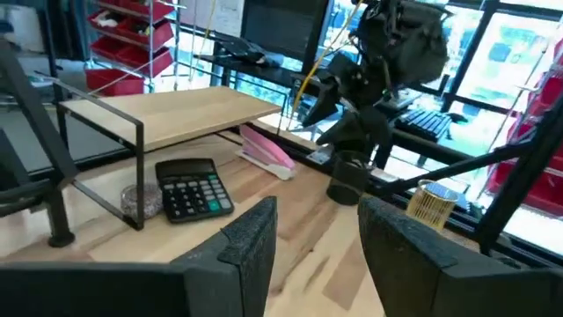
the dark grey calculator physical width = 11 cm
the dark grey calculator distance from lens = 52 cm
